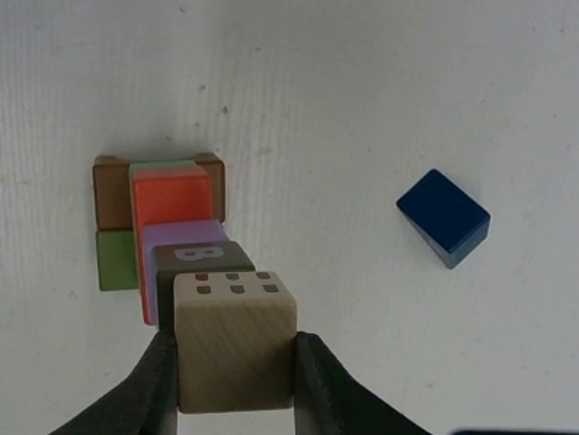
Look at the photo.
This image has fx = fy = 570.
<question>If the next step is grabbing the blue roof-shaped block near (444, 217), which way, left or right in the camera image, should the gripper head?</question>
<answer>Right</answer>
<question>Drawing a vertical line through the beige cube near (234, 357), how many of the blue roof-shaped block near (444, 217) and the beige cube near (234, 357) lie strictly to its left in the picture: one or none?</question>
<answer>None</answer>
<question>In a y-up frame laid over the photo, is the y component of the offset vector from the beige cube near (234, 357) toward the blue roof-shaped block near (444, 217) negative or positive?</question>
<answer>Positive</answer>
